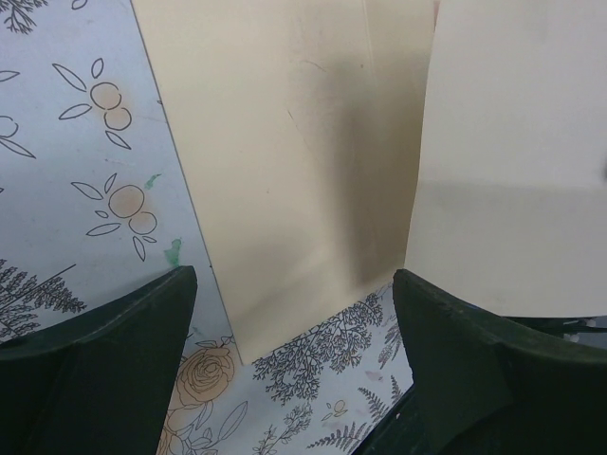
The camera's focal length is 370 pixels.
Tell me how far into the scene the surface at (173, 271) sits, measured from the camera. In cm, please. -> 13.7 cm
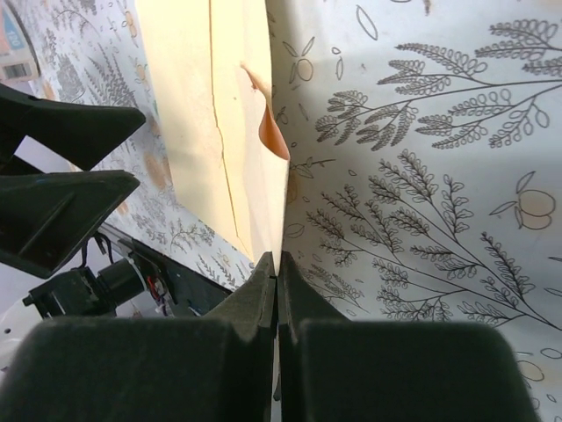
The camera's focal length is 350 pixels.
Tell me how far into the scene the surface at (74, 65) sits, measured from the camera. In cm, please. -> 38.1 cm
